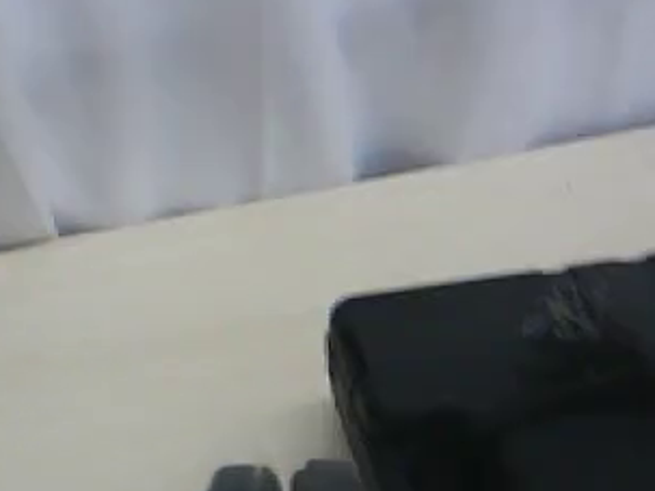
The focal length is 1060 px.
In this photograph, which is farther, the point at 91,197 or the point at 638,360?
the point at 91,197

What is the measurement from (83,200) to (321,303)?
171 millimetres

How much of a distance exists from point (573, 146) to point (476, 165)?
0.230 feet

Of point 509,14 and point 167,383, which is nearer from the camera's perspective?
point 167,383

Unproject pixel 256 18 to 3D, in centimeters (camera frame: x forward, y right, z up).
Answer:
(62.1, -4.1, 13.0)

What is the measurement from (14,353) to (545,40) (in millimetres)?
388

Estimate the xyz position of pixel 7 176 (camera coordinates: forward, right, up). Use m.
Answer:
(0.619, -0.187, 0.040)

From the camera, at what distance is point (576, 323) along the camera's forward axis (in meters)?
0.457

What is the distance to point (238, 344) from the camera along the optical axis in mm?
554

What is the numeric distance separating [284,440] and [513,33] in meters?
0.332

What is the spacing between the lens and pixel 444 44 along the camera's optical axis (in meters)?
0.680

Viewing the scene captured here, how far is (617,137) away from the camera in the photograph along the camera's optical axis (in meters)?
0.730

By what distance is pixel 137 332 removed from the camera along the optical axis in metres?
0.568

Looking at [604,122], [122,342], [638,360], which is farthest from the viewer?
[604,122]

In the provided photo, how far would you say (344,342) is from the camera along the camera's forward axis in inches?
18.22

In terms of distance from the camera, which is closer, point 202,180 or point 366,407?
point 366,407

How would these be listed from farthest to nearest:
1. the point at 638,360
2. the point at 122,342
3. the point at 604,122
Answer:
the point at 604,122 > the point at 122,342 > the point at 638,360

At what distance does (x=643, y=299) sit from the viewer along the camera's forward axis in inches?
18.50

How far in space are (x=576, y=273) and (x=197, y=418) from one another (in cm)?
18.9

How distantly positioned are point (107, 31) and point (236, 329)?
0.182 meters

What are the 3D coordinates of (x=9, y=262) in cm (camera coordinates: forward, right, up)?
(63.1, -19.1, -1.0)

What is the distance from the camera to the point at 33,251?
64.1cm

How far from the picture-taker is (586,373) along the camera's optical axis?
42.4 centimetres
